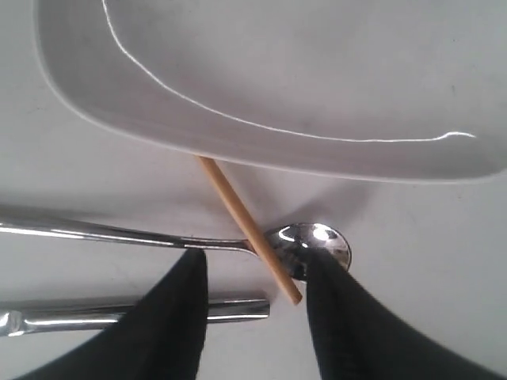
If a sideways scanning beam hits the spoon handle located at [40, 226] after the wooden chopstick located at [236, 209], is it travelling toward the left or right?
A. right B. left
B. left

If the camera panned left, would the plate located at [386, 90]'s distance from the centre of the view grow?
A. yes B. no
A. yes

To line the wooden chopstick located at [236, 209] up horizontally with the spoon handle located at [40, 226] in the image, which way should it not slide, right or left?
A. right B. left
A. right

